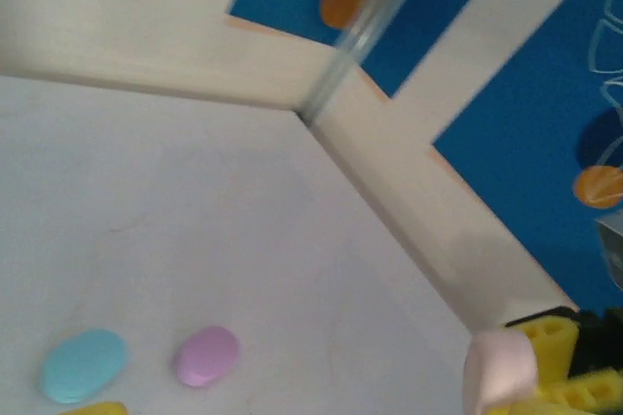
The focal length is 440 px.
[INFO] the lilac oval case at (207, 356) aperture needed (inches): 1.7
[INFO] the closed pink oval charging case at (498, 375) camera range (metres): 0.214
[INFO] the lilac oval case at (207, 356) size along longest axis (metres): 0.062
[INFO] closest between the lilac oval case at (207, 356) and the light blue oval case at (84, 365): light blue oval case
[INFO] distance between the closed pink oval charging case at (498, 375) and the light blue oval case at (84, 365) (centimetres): 27.1
